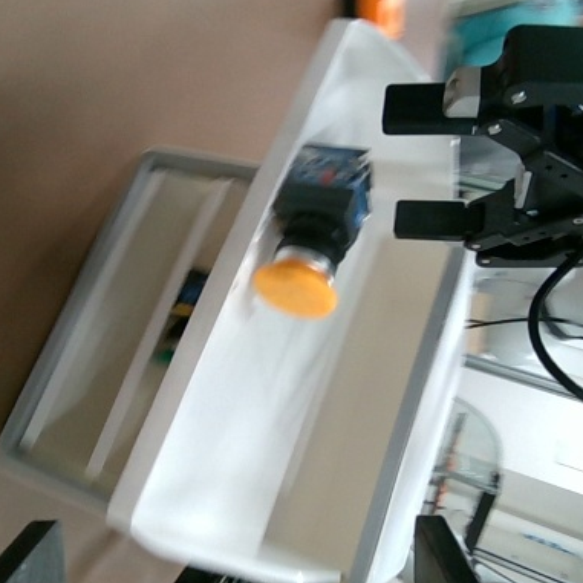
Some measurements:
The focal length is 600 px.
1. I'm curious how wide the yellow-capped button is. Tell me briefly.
Best guess: 38 mm.
